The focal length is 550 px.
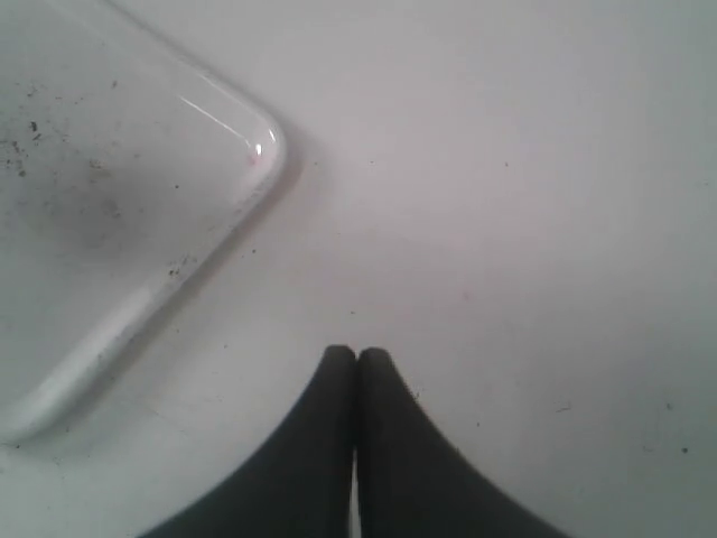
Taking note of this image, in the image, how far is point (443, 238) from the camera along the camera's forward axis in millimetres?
274

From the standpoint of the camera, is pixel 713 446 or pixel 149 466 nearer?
pixel 149 466

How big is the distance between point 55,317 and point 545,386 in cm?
21.8

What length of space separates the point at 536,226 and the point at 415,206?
0.062 metres

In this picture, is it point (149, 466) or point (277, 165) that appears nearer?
point (149, 466)

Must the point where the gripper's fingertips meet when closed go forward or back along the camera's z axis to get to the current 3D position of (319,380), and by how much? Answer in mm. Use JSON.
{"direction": "back", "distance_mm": 20}

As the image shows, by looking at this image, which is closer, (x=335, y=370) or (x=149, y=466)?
(x=335, y=370)

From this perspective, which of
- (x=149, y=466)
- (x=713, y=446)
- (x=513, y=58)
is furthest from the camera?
(x=513, y=58)

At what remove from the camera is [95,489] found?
22.0 cm

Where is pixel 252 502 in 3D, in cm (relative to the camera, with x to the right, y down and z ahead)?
(-1.2, 2.9, 6.4)

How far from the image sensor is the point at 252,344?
246 mm

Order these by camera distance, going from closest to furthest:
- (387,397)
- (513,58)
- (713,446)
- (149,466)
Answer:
(387,397) → (149,466) → (713,446) → (513,58)

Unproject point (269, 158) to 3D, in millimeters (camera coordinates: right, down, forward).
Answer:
(-44, -44, 276)

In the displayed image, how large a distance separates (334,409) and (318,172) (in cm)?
20.4

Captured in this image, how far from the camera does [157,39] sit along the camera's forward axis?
0.298m

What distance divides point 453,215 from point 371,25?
12.8 cm

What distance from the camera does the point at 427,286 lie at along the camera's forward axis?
0.865 ft

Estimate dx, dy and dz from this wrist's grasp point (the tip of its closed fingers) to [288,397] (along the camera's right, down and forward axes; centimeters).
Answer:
(-2.9, 3.3, 11.9)

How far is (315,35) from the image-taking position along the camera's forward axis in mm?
317

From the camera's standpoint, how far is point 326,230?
0.888ft

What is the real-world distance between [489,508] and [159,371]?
20.2 centimetres

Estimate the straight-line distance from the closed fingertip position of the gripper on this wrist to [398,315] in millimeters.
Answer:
138

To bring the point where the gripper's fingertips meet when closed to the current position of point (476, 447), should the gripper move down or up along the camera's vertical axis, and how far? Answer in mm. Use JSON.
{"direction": "down", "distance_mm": 54}

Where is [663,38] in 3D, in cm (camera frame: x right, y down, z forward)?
(18.5, -12.5, 33.6)

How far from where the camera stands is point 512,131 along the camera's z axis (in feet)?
0.989

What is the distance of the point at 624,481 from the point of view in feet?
0.778

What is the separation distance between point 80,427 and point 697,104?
14.04 inches
